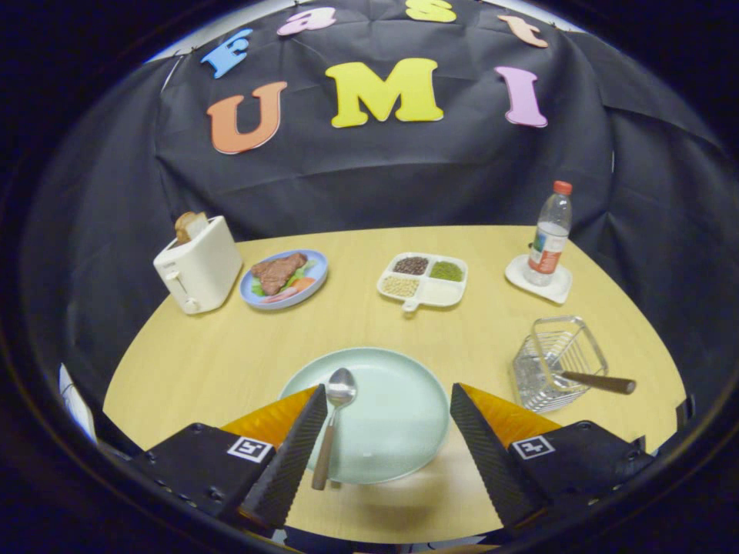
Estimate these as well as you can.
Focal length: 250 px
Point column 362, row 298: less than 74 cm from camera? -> yes
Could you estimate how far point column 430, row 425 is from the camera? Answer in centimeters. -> Around 21.9 cm.
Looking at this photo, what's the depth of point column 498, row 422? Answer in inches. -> It's roughly 3.2 in from the lens.
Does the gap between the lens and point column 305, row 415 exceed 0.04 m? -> yes
